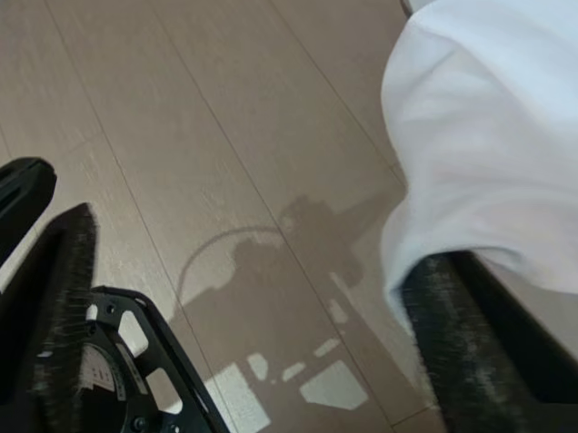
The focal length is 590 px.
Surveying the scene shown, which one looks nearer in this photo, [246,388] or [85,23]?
[246,388]

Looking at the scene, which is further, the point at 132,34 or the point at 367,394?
the point at 132,34

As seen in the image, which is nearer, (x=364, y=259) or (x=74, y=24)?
(x=364, y=259)

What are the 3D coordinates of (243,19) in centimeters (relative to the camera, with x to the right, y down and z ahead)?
(-9.3, -37.4, 113.5)

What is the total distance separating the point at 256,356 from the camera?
0.880m

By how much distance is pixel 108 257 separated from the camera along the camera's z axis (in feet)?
3.352

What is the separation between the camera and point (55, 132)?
115.7 centimetres

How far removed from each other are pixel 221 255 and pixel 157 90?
0.378 meters

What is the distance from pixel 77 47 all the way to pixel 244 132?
1.543 feet

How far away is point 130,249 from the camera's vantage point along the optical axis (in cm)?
101.1

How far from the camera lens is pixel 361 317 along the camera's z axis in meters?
0.862

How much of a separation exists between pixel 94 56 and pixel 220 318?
645 mm

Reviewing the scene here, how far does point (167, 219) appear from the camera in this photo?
1.011 metres

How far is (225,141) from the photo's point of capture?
3.409 ft

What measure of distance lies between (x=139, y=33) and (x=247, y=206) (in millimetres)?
481

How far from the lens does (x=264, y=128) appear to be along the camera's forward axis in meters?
1.028

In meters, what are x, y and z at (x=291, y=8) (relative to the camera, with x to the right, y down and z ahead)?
(-0.002, -0.382, 1.115)

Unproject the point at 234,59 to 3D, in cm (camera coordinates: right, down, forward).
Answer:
(-10.6, -29.1, 110.3)

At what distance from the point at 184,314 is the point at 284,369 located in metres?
0.194

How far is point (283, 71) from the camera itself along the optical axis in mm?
1064

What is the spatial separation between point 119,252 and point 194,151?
226 mm
